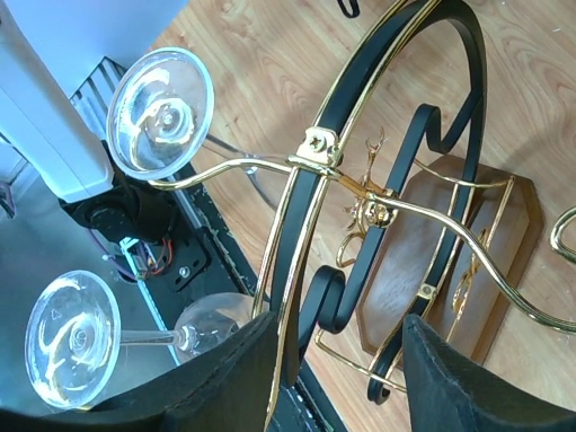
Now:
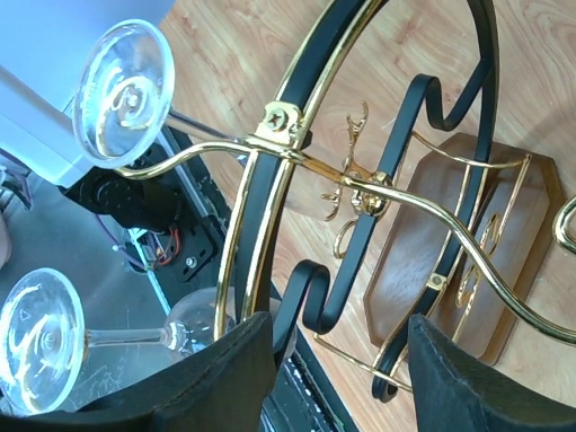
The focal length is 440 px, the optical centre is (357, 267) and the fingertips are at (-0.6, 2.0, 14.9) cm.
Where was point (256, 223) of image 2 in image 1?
[295, 232]
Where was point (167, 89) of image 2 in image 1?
[208, 112]
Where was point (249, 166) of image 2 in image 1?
[290, 181]
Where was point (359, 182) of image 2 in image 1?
[379, 196]
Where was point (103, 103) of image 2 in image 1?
[137, 119]
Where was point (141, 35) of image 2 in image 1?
[180, 61]
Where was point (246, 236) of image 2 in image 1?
[285, 243]
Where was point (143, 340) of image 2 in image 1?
[160, 340]
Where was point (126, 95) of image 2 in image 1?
[163, 114]
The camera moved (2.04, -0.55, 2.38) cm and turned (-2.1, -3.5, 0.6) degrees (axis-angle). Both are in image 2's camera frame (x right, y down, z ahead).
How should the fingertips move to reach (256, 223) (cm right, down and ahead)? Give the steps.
In image 1: (295, 232)
Lens distortion: small
Corrected for the turn = (295, 232) rotated by (2.1, 3.5, -0.6) degrees = (322, 217)
Shift in x = 322 − 256 = 66 px
Pixels from centre = 322 − 357 = -35 px
Depth = (focal length × move right − pixels from centre × move ahead) ÷ shift = (440 × 2.04 − (-35) × 2.38) ÷ 66 = (897.6 − (-83.3)) ÷ 66 = 980.9 ÷ 66 = 14.9 cm
Right of the camera = (x − centre x) × depth ÷ focal length = (256 − 357) × 14.9 ÷ 440 = -3.4 cm
Down from the camera = (y − centre y) × depth ÷ focal length = (223 − 267) × 14.9 ÷ 440 = -1.5 cm
Offset = (right, down, depth) − fingertips = (-3.4, -1.5, 14.9) − (-0.6, 2.0, 14.9) = (-2.8, -3.5, 0.0) cm
Is that point where the fingertips would close? no
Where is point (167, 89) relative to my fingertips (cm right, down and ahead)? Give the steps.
In image 1: (208, 112)
Lens distortion: small
Corrected for the turn = (208, 112) rotated by (2.1, 3.5, -0.6) degrees = (234, 98)
Shift in x = 234 − 167 = 67 px
Pixels from centre = 234 − 357 = -123 px
Depth = (focal length × move right − pixels from centre × move ahead) ÷ shift = (440 × 2.04 − (-123) × 2.38) ÷ 67 = (897.6 − (-292.74)) ÷ 67 = 1190.34 ÷ 67 = 17.8 cm
Right of the camera ≈ -7.8 cm
Down from the camera ≈ -7.3 cm
Offset = (right, down, depth) − fingertips = (-7.8, -7.3, 17.8) − (-0.6, 2.0, 14.9) = (-7.2, -9.3, 2.9) cm
Is that point where the fingertips would close? no
